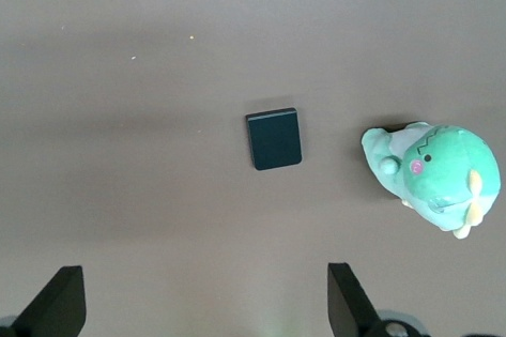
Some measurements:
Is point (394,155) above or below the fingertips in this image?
In the image, point (394,155) is above the fingertips.
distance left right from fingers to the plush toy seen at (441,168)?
Best guess: 9.6 in to the right.
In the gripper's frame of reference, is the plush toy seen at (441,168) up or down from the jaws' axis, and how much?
Move the gripper 1.0 in down.
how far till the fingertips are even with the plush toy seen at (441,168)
Around 11.4 in forward.
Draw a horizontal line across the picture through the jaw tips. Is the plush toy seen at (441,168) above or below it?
The plush toy seen at (441,168) appears above the jaw tips in the picture.
